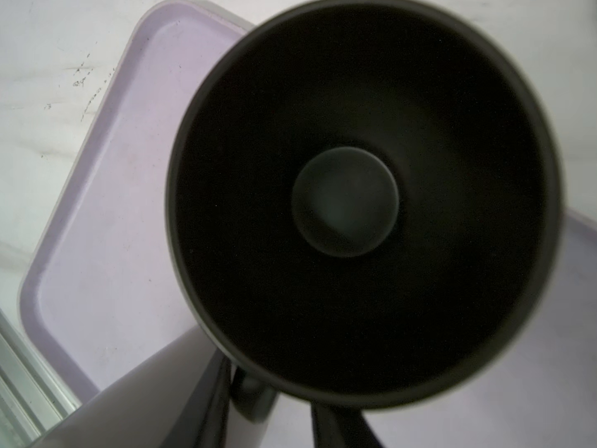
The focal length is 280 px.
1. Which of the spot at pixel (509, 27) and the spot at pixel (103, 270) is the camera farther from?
Measured from the camera, the farther of the spot at pixel (509, 27) and the spot at pixel (103, 270) is the spot at pixel (103, 270).
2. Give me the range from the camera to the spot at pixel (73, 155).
Seen from the camera, the spot at pixel (73, 155) lies at a depth of 203 mm.
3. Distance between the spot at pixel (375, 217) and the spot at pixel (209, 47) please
As the crow flies, the spot at pixel (375, 217) to the spot at pixel (209, 47) is 147 mm.
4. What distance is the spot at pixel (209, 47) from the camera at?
The photo places the spot at pixel (209, 47) at a depth of 173 mm.
